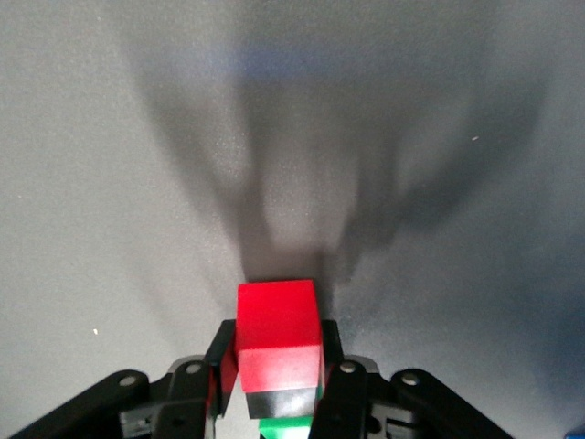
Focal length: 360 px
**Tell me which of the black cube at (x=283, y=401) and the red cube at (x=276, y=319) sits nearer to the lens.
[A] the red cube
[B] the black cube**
[A] the red cube

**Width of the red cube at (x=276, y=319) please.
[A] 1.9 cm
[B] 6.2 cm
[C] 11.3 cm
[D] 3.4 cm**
[D] 3.4 cm

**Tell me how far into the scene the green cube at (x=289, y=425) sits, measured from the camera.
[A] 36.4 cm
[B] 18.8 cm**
[B] 18.8 cm

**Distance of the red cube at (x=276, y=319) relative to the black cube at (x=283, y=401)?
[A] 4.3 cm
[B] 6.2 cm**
[B] 6.2 cm

